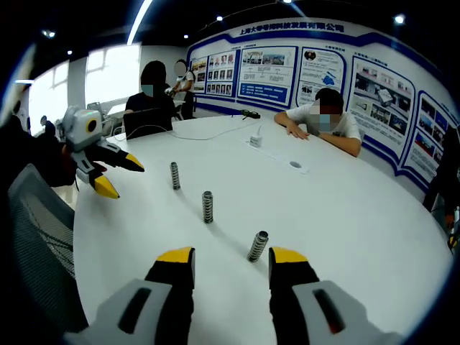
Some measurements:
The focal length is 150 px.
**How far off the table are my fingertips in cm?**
7.3cm.

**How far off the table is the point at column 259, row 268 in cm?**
0.0cm.

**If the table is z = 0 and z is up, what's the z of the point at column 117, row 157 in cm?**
8.2cm.

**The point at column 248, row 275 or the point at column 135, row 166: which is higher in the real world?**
The point at column 135, row 166.

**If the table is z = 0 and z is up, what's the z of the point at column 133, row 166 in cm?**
6.2cm.

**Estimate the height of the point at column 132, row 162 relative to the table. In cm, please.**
6.9cm.

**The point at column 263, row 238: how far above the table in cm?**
5.7cm.

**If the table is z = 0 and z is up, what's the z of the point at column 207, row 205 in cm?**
3.9cm.

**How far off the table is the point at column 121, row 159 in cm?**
7.8cm.

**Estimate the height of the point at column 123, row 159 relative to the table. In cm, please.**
7.8cm.

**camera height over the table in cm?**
19.2cm.

